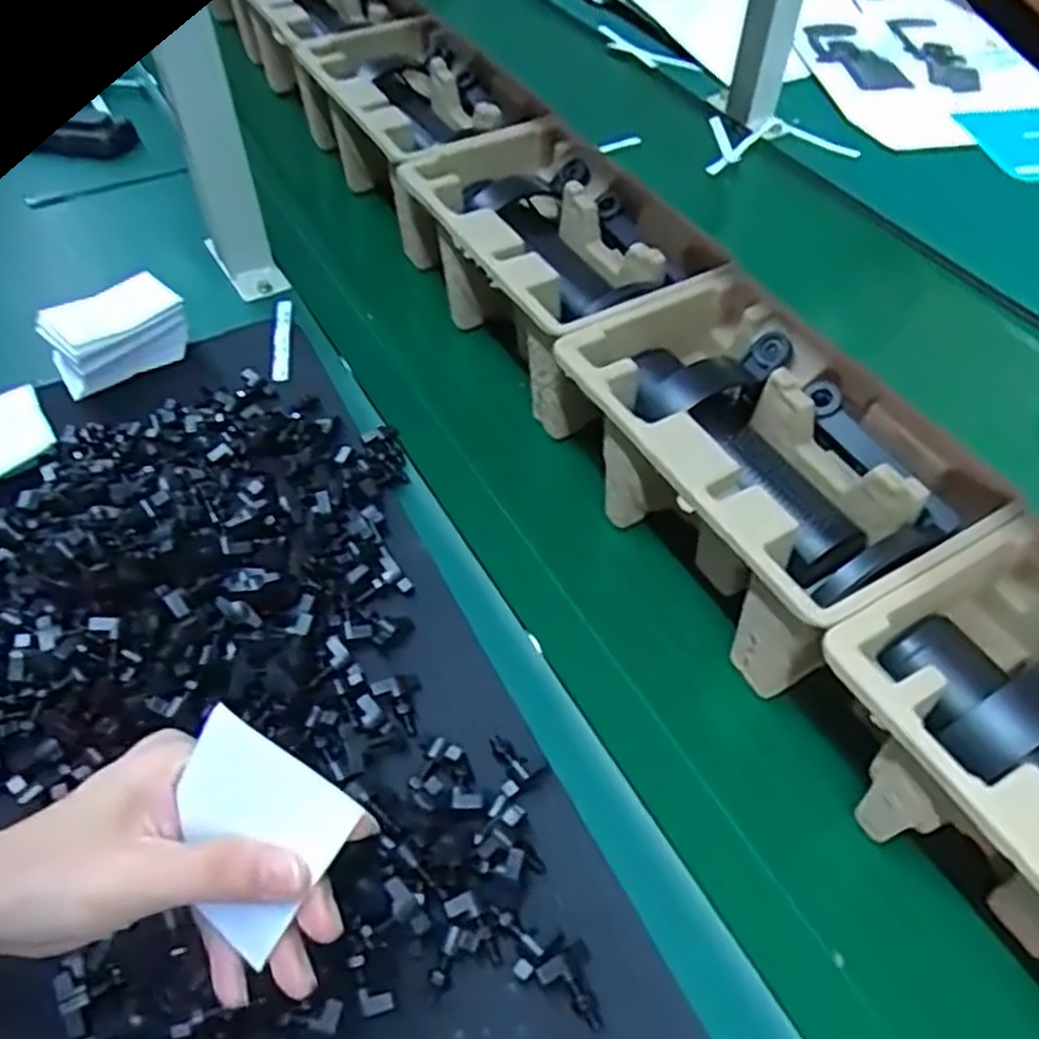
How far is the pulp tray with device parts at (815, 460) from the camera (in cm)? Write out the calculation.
Edges: (556, 344), (822, 663)
True span ~ 24.4 cm
Span in pixels = sqrt((822 - 556)**2 + (663 - 344)**2) = 415 px
Focal length ~ 810 px
Distance from the camera = focal length * true span / span in pixels = 810 * 24.4 / 415 = 47.6 cm
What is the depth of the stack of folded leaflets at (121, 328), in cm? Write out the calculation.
Edges: (51, 356), (183, 302)
True span ~ 10.5 cm
Span in pixels = sqrt((183 - 51)**2 + (356 - 302)**2) = 143 px
Distance from the camera = focal length * true span / span in pixels = 810 * 10.5 / 143 = 59.5 cm
